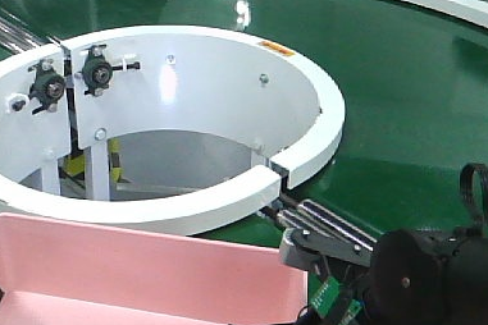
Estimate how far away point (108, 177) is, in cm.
136.7
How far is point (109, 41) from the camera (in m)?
1.248
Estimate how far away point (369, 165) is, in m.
0.921
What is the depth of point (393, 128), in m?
1.017
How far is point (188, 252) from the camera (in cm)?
62.7
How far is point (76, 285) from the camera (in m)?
0.676
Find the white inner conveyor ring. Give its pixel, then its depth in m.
(138, 128), 1.350 m
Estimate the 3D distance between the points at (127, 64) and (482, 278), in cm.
100.0
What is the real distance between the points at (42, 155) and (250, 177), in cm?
53.7
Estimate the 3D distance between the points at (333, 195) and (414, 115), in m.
0.285
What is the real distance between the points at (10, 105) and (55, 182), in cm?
22.6
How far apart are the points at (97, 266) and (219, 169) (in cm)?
163.1
